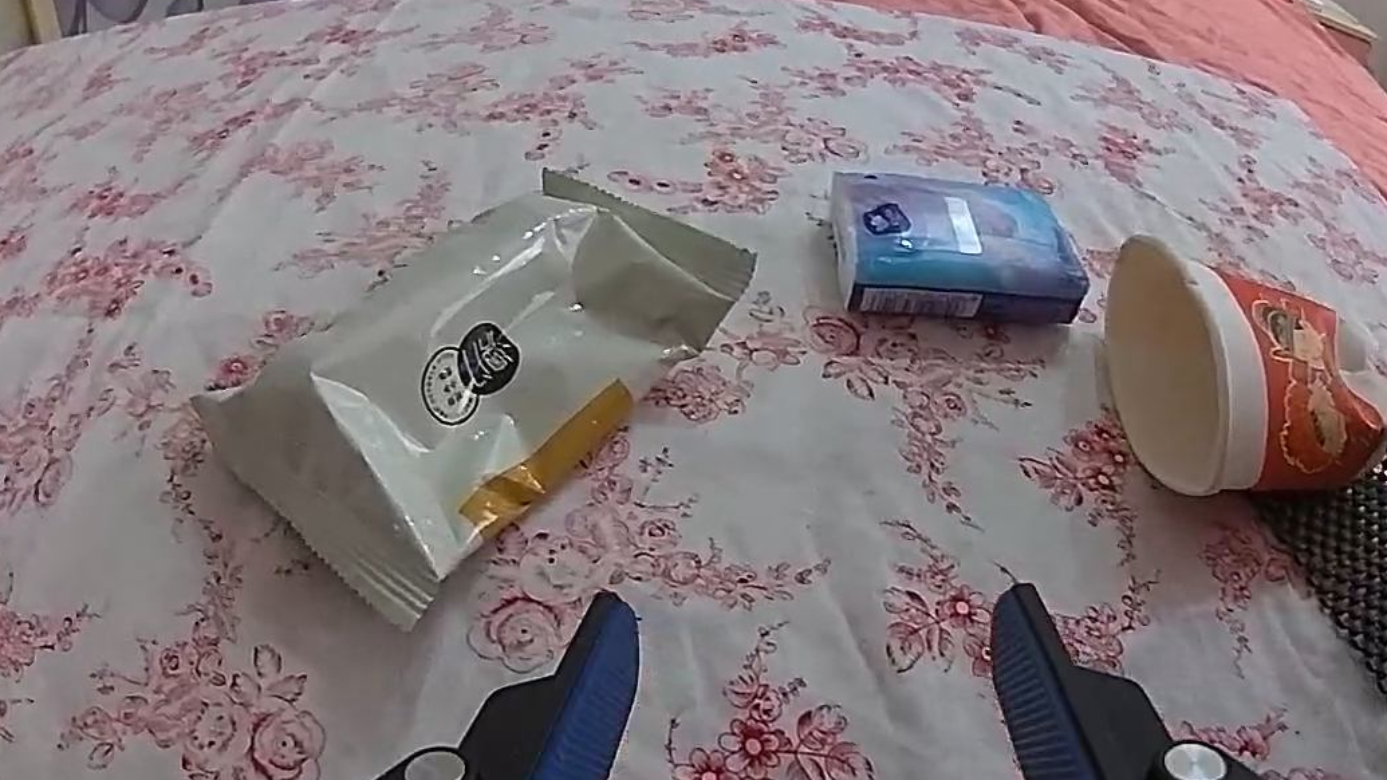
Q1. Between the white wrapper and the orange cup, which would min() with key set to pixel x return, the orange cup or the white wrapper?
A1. The white wrapper.

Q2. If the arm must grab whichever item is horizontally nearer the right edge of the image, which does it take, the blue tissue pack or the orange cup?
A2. The orange cup.

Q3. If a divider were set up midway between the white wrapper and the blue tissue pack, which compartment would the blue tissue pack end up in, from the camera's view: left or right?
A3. Right.

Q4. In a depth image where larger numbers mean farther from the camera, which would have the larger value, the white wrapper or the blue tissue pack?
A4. The blue tissue pack.

